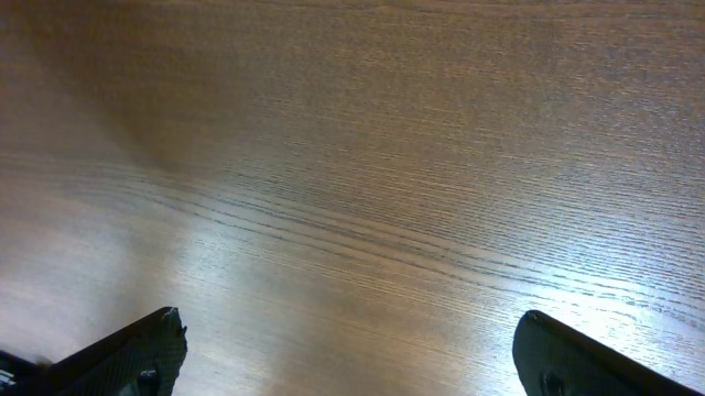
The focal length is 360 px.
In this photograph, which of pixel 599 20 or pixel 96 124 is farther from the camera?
pixel 96 124

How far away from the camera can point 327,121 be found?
24.1 centimetres

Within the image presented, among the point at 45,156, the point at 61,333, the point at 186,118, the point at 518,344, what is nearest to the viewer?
the point at 518,344

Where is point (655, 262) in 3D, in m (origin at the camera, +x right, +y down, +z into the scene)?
(0.182, 0.039, 0.210)

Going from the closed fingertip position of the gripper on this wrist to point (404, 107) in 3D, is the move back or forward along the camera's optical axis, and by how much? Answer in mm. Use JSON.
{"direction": "forward", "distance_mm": 127}

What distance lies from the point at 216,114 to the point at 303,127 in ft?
0.233

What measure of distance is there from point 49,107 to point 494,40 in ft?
1.211

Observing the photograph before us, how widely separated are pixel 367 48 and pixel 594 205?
0.164 m

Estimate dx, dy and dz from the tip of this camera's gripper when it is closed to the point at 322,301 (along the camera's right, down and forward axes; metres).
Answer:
(-0.023, 0.054, 0.207)

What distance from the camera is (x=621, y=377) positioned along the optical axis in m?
0.060

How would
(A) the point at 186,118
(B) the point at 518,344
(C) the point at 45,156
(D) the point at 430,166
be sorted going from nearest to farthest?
(B) the point at 518,344, (D) the point at 430,166, (A) the point at 186,118, (C) the point at 45,156

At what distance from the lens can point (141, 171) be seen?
31.0 centimetres

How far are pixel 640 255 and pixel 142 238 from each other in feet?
1.297

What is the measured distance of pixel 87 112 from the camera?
0.305 metres

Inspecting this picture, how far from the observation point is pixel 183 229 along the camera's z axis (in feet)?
1.053

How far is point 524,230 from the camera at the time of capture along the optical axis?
0.227 m

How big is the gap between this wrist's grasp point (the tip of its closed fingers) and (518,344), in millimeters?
45

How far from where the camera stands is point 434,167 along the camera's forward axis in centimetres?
23.0

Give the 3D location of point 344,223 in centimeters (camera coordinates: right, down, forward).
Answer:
(-0.4, 2.0, 26.6)

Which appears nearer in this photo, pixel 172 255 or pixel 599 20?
pixel 599 20

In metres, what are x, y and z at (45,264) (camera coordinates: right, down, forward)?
(-0.354, 0.079, 0.412)

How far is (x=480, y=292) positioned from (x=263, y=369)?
0.771ft

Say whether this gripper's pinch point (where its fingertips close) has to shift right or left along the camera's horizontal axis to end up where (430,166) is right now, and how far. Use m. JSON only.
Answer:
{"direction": "right", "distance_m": 0.052}

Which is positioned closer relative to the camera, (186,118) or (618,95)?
(618,95)

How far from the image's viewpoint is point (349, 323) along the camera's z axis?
0.301 m

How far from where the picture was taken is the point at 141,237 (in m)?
0.342

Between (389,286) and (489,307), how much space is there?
7.3 centimetres
